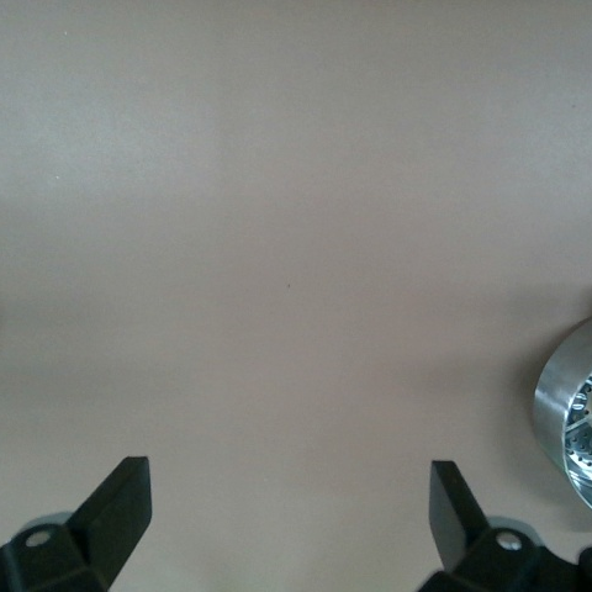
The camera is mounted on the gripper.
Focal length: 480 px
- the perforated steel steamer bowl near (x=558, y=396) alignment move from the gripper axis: 10.3 inches to the right, 3.4 inches down
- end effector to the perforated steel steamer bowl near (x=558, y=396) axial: 13.2 inches
